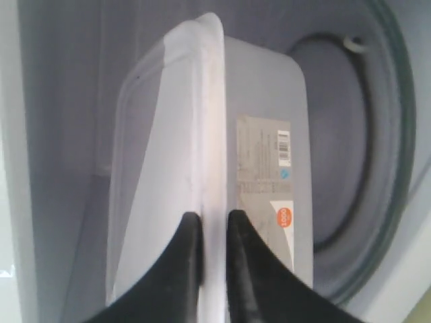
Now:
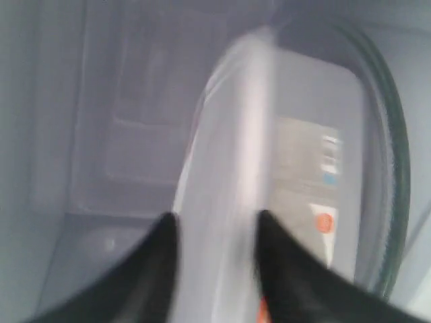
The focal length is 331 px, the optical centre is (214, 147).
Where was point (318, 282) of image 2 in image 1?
on the gripper
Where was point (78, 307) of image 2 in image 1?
on the gripper
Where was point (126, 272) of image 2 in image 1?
on the gripper
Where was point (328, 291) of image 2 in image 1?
on the gripper
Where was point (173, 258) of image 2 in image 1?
on the gripper
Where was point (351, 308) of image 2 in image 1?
on the gripper
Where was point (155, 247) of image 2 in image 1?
on the gripper
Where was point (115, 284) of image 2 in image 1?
on the gripper
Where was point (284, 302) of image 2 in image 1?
on the gripper
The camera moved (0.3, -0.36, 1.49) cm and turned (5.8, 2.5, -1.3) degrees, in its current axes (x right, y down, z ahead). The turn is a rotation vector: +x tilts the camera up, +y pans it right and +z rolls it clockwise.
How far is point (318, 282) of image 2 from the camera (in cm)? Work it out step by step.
In image 1: it moves with the camera, so can't triangulate
Depth by eye ≈ 7.1 cm
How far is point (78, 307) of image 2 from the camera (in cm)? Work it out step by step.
In image 1: it moves with the camera, so can't triangulate
Depth by eye ≈ 6.3 cm
